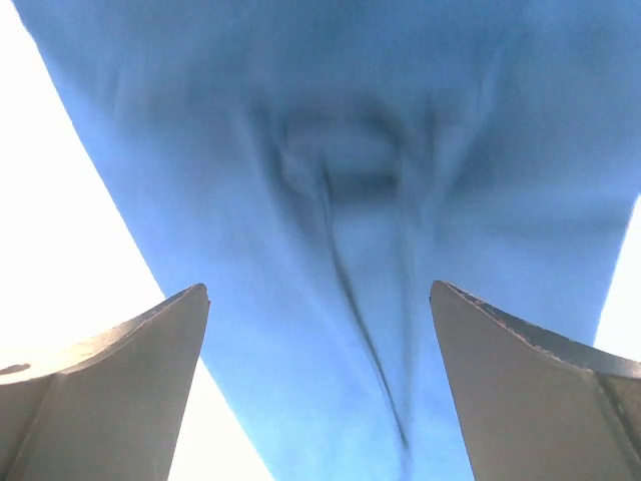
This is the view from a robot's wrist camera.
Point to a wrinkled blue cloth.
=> x=341, y=170
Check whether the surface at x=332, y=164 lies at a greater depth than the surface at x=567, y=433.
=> Yes
